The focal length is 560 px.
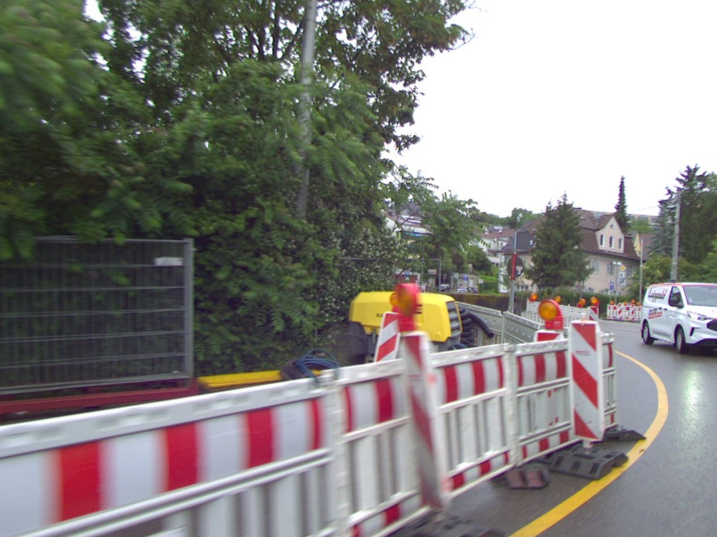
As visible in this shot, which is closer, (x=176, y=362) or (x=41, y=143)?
(x=41, y=143)

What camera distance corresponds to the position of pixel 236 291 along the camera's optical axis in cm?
868

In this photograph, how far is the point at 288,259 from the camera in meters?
9.75

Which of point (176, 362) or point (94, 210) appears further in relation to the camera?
point (176, 362)

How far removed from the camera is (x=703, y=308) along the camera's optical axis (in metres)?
14.8

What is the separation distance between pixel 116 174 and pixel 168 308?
198cm

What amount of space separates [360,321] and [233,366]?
2.32m

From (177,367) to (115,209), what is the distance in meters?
2.31

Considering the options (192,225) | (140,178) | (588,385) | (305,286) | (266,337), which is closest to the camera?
(140,178)

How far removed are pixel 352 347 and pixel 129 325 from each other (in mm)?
3817

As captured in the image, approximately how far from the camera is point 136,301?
7.93 m

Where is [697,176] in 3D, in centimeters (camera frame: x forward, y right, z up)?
(7671, 4590, 1206)

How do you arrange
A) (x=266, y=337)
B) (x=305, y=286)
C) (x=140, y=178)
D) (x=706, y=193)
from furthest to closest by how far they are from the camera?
1. (x=706, y=193)
2. (x=305, y=286)
3. (x=266, y=337)
4. (x=140, y=178)

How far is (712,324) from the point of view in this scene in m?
14.5

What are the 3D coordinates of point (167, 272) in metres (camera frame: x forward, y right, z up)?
(8.10, -2.76, -0.05)

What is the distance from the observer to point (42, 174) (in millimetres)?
7808

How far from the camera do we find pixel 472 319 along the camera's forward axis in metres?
11.2

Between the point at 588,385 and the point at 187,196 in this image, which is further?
the point at 588,385

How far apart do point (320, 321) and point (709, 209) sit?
69624mm

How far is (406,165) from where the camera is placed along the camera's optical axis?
1173 cm

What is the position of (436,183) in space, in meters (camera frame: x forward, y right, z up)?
(11.53, 1.59, 1.66)

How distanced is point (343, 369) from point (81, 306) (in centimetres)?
381

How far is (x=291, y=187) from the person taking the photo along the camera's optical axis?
941 centimetres
